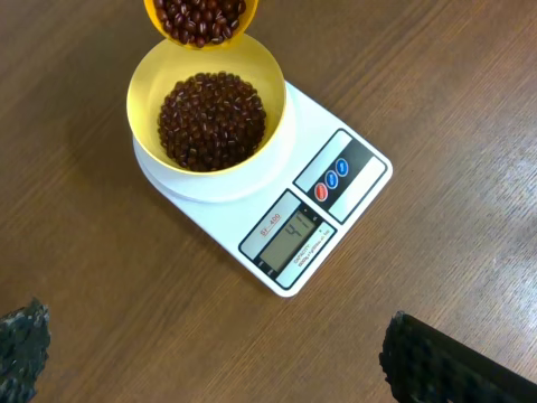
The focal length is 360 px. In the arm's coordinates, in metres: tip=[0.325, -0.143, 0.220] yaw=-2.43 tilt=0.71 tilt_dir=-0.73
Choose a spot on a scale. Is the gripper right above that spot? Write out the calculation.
Scale: pixel (280, 208)
Going straight down, the gripper lands at: (249, 305)
Gap right in the picture ≈ 0.028 m
Gap up in the picture ≈ 0.080 m
Picture right, in the arm's axes = (cos(yaw), sin(yaw)) = (cos(-2.43), sin(-2.43)) = (-0.757, -0.653)
Picture up, in the arm's axes = (-sin(yaw), cos(yaw)) = (0.653, -0.757)
Move = gap right * picture right + gap up * picture up = 0.028 * (-0.757, -0.653) + 0.080 * (0.653, -0.757) = (0.031, -0.079) m
Goal = tip + move = (0.325, -0.143) + (0.031, -0.079) = (0.356, -0.222) m
Length of the move = sqrt(0.031^2 + (-0.079)^2) = 0.085 m
Lined up (within 0.02 m)? 0.085 >= 0.02, so no
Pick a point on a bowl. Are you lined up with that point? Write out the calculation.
Bowl: pixel (170, 63)
Going straight down, the gripper lands at: (249, 305)
Gap right in the picture ≈ -0.060 m
Gap up in the picture ≈ 0.193 m
Picture right, in the arm's axes = (cos(yaw), sin(yaw)) = (cos(-2.43), sin(-2.43)) = (-0.757, -0.653)
Picture up, in the arm's axes = (-sin(yaw), cos(yaw)) = (0.653, -0.757)
Move = gap right * picture right + gap up * picture up = -0.060 * (-0.757, -0.653) + 0.193 * (0.653, -0.757) = (0.171, -0.107) m
Goal = tip + move = (0.325, -0.143) + (0.171, -0.107) = (0.496, -0.250) m
Length of the move = sqrt(0.171^2 + (-0.107)^2) = 0.202 m
Lined up (within 0.02 m)? 0.202 >= 0.02, so no
